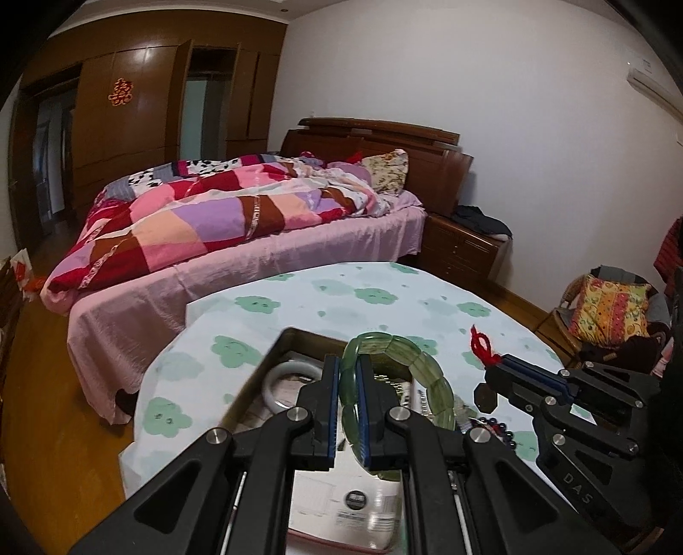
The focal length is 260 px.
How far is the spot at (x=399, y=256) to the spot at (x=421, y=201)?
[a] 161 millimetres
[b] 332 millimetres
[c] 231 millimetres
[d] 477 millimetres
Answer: [d]
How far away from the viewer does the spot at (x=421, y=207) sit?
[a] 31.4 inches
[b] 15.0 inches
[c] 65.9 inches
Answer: [c]
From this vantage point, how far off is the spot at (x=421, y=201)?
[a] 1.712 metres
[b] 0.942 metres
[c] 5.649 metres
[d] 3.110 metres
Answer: [a]
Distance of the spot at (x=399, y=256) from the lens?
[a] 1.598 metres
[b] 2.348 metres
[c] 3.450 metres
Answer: [a]
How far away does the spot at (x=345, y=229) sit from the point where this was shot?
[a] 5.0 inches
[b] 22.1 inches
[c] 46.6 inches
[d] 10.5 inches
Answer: [c]
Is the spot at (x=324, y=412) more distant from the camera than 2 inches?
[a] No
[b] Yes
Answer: [b]
